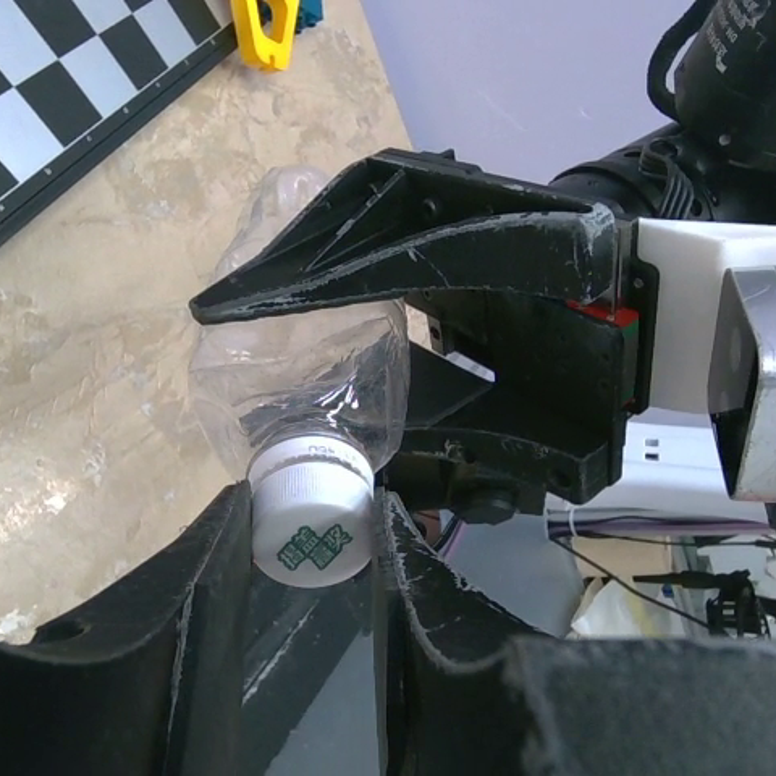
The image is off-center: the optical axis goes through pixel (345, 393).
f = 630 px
Roughly where is the labelled bottle relative to the camera, in cm? Use x forward, y right, z up for the axes and give x, y, z.
(16.3, -1.2, -0.1)
